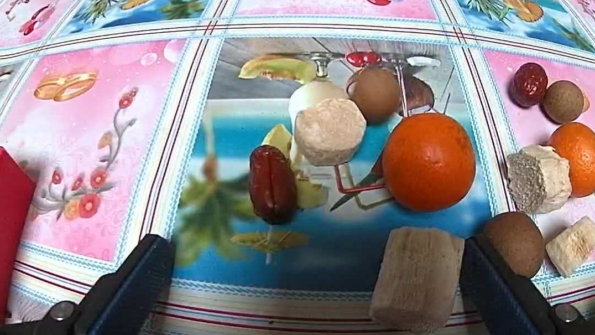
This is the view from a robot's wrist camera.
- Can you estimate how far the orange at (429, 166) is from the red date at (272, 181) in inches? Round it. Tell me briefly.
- Somewhere around 2 inches.
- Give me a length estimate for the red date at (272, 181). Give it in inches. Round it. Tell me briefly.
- It's 1 inch long.
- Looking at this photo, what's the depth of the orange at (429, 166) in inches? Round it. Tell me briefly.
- 4 inches from the camera.
